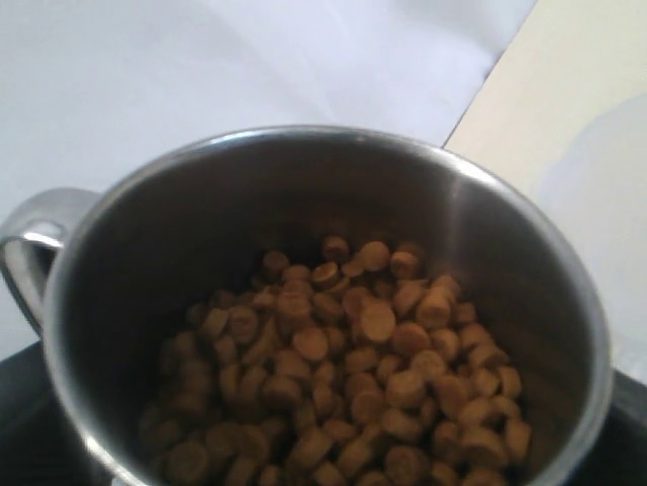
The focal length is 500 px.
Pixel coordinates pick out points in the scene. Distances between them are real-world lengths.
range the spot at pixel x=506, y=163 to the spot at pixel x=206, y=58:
236 millimetres
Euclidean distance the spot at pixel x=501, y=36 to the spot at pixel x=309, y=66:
174 millimetres
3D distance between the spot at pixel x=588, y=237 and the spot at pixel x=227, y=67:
255 millimetres
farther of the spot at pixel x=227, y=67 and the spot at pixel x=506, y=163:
the spot at pixel x=506, y=163
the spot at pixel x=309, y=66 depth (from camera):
348 millimetres
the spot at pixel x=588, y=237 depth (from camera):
319 millimetres
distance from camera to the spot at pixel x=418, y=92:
397 millimetres
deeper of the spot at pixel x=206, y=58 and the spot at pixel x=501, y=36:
the spot at pixel x=501, y=36
